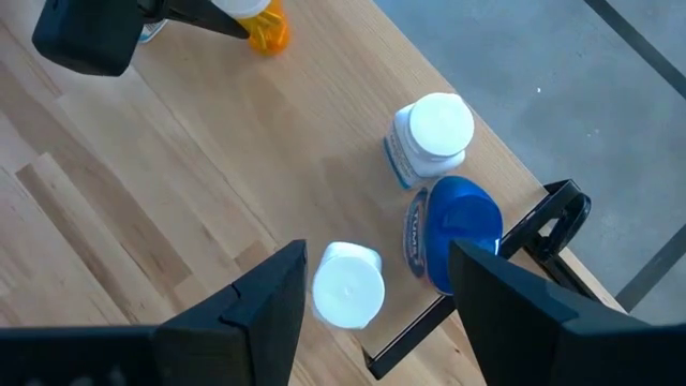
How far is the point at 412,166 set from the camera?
0.229 metres

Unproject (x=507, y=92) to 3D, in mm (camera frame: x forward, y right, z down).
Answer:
(1399, 642, -412)

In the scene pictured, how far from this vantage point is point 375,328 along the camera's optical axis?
264 mm

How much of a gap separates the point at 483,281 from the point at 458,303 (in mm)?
18

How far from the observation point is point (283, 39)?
28.5 cm

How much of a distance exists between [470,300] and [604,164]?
163.4cm

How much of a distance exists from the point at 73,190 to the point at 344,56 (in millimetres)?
368

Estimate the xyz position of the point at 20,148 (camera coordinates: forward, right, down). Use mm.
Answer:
(417, -401, -56)

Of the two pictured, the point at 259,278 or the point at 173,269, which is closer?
the point at 259,278

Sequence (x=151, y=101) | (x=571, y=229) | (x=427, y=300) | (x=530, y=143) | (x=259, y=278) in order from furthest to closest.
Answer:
(x=530, y=143) → (x=151, y=101) → (x=571, y=229) → (x=427, y=300) → (x=259, y=278)

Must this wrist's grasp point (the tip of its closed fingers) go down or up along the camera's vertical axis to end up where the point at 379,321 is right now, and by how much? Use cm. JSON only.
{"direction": "down", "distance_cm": 7.9}

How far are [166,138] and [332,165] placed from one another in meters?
0.267

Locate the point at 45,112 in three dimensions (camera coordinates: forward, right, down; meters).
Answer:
(0.426, -0.378, -0.102)

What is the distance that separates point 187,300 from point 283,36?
313 mm

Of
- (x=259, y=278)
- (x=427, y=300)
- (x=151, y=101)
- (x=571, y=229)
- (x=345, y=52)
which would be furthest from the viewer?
(x=151, y=101)

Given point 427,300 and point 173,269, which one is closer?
point 427,300

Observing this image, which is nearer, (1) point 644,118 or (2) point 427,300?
(2) point 427,300

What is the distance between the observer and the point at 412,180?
248 millimetres

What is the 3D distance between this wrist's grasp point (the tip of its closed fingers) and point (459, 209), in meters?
0.096

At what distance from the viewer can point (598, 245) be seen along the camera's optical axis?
132.9 centimetres

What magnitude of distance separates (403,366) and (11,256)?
47.6 cm

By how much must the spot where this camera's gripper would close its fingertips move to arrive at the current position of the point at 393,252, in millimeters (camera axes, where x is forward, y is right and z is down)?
(165, 25, 27)

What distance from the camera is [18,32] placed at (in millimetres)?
438

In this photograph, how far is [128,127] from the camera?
43.1 centimetres

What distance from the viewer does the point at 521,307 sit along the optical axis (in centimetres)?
6.9

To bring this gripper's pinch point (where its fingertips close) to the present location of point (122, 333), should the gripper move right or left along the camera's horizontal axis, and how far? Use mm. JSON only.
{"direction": "left", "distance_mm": 33}

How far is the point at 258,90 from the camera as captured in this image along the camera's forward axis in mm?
288
